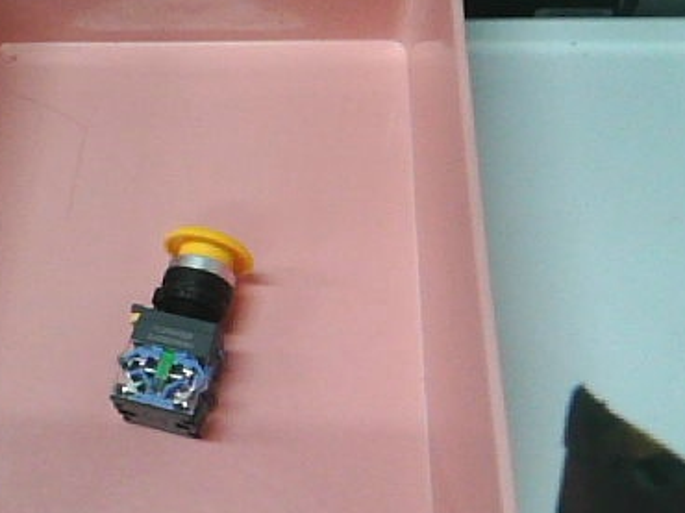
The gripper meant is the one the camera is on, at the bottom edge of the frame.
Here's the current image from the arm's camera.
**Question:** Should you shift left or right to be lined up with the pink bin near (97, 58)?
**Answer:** left

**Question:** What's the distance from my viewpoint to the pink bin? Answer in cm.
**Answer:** 47.1 cm

